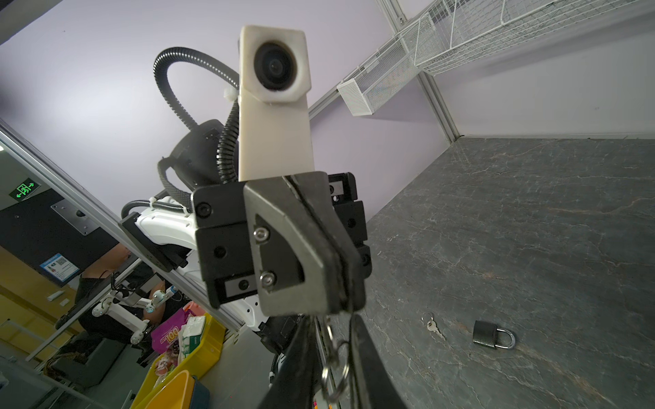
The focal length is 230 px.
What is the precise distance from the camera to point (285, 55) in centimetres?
12.1

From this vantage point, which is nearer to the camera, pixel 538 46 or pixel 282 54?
pixel 282 54

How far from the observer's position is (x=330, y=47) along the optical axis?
70.4cm

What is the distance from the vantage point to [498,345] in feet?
1.070

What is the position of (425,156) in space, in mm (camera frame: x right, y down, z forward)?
(353, -142, 859)

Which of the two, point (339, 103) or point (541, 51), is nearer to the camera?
point (541, 51)

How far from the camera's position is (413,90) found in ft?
2.646

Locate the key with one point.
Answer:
[329,334]

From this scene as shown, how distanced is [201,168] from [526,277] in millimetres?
482

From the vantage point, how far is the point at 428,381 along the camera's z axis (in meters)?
0.352

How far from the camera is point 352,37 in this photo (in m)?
0.713

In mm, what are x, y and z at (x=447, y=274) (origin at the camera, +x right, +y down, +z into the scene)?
(233, 147, 462)

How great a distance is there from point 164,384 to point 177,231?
70.1cm

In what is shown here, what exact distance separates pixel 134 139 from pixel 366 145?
68.7cm

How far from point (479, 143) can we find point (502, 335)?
21.96 inches

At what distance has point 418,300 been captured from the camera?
46.0cm

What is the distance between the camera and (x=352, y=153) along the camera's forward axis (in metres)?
0.787
